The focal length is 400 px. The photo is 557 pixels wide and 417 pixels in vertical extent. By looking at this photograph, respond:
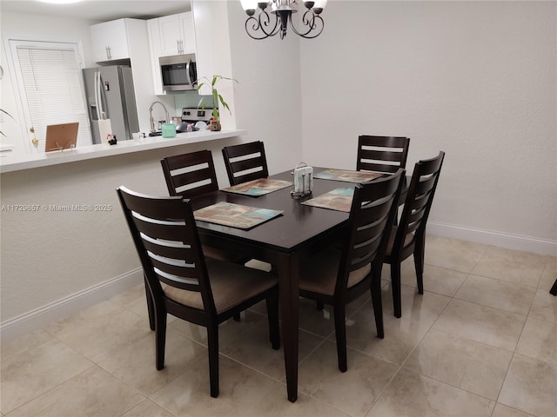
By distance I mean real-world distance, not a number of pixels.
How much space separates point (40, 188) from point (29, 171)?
0.39 feet

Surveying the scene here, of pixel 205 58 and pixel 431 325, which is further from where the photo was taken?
pixel 205 58

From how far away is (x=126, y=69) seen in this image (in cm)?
478

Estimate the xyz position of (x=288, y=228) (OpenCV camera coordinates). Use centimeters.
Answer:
(4, 9, 179)

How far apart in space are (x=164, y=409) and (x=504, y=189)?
297 centimetres

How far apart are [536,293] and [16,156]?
3.34 meters

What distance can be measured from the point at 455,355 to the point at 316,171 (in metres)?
1.51

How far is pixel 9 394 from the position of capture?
1.90 m

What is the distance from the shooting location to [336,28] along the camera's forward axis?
3.80 meters

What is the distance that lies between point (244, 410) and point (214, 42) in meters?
2.84

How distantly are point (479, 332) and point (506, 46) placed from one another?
2.14m

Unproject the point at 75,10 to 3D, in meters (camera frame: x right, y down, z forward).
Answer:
(-2.29, -2.23, 4.51)

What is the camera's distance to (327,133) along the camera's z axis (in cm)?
414

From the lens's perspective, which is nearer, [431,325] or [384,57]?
[431,325]

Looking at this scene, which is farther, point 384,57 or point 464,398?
point 384,57

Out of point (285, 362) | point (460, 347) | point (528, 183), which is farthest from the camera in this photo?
point (528, 183)

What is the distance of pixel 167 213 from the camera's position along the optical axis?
1.51 metres

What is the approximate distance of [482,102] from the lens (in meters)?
3.19

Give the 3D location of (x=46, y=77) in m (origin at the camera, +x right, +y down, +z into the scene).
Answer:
(-2.82, -1.59, 4.87)

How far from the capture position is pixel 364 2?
11.8 feet

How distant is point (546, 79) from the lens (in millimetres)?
2904

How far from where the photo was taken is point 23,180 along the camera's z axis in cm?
226

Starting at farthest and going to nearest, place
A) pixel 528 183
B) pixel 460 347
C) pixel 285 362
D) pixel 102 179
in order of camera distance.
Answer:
pixel 528 183 > pixel 102 179 > pixel 460 347 > pixel 285 362
